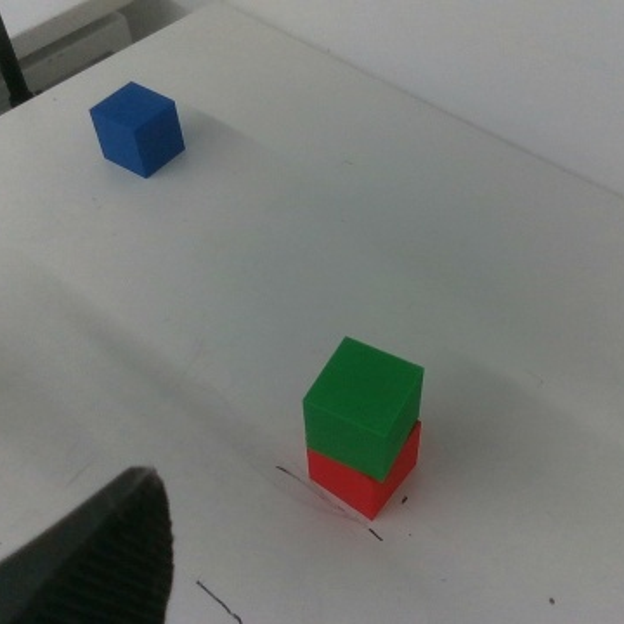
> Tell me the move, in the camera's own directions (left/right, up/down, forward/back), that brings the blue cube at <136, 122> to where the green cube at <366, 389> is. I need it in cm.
18.5 to the right; 19.7 down; 22.1 back
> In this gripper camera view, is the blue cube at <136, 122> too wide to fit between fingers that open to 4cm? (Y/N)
Y
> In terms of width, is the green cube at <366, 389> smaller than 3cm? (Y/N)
N
